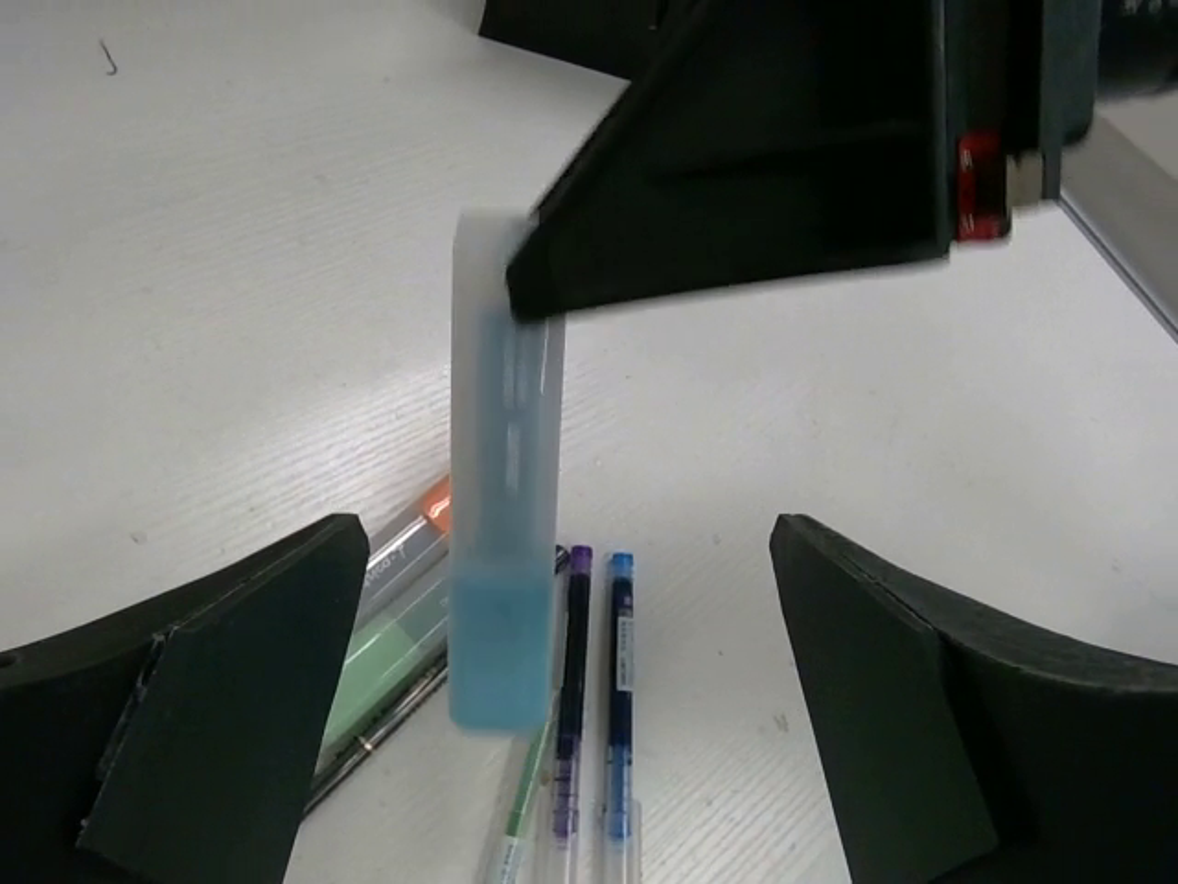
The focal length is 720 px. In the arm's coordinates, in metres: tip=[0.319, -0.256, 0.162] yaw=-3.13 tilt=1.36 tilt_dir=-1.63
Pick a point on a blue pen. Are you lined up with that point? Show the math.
Blue pen: pixel (623, 820)
Where the gripper would land if it went straight down: (565, 530)
Error right in the image: about 0.067 m
Error up in the image: about -0.056 m
Image right, in the arm's axes = (cos(yaw), sin(yaw)) = (cos(-3.13), sin(-3.13)) = (-1.000, -0.012)
Image up, in the arm's axes = (-sin(yaw), cos(yaw)) = (0.012, -1.000)
Move = error right * image right + error up * image up = 0.067 * (-1.000, -0.012) + (-0.056) * (0.012, -1.000) = (-0.068, 0.055) m
Goal = tip + move = (0.319, -0.256) + (-0.068, 0.055) = (0.251, -0.201) m
Distance to move = sqrt((-0.068)^2 + 0.055^2) = 0.087 m
Lined up (within 0.02 m)? 0.087 >= 0.02, so no
